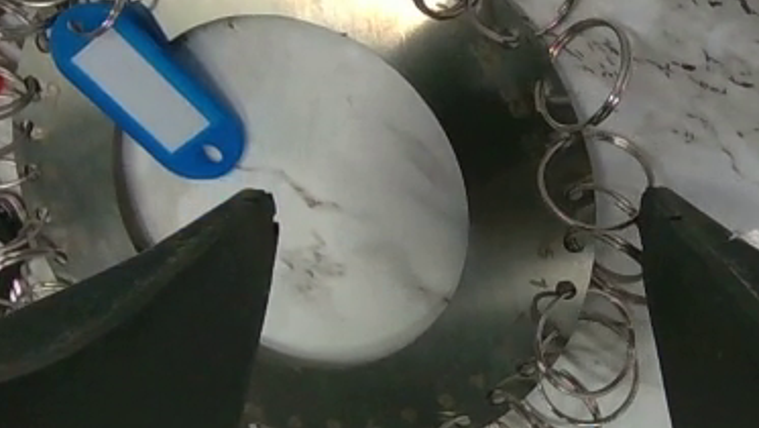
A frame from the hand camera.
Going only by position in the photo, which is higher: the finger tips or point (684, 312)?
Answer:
the finger tips
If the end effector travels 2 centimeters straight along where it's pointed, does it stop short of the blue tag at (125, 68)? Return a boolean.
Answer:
true
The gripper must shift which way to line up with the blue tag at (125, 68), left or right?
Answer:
left
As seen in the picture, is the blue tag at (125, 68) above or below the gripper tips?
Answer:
above
